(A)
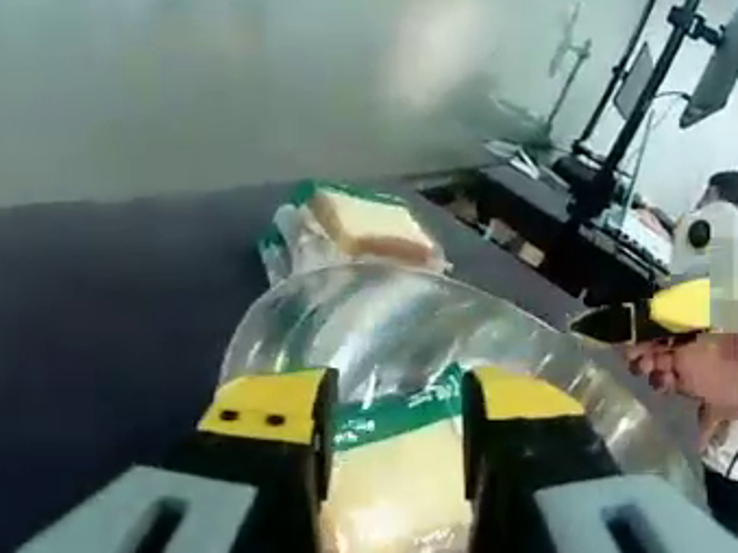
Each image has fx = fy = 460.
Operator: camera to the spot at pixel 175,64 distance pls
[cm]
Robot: 35.7 centimetres
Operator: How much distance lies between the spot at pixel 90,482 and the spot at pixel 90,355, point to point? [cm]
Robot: 10.2 centimetres
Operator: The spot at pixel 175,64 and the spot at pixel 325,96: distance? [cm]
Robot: 24.5 centimetres
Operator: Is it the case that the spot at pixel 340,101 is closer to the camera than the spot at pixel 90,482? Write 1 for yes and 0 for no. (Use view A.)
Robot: 0
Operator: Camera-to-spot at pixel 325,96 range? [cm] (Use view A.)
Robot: 56.5 centimetres
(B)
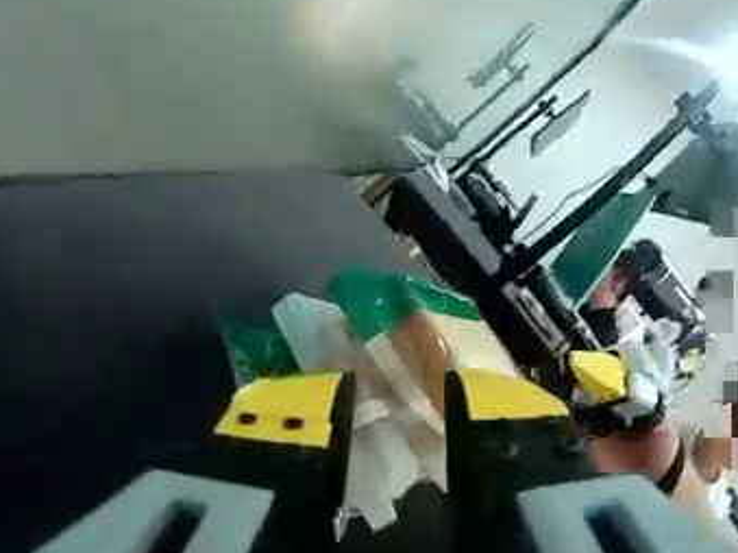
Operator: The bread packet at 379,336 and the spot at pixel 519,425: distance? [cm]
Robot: 10.6 centimetres
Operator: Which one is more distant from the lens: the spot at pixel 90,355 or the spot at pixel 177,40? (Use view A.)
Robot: the spot at pixel 177,40
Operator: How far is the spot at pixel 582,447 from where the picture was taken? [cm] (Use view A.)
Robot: 7.9 centimetres
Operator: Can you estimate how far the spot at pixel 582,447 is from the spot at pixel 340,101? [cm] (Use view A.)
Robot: 59.1 centimetres
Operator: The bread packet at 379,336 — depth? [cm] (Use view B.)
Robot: 19.2 centimetres
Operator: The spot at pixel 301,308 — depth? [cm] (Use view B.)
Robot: 21.6 centimetres
